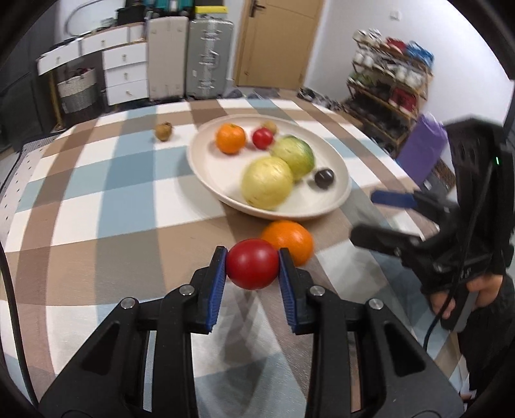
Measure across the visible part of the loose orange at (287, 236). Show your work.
True span ≈ 4.0 cm
Opposite edges: (270, 223), (312, 256)
Apparent span = √((312 - 270)² + (256 - 223)²) = 53 px
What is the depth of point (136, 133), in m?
0.266
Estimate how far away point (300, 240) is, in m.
0.134
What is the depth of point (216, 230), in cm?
17.5
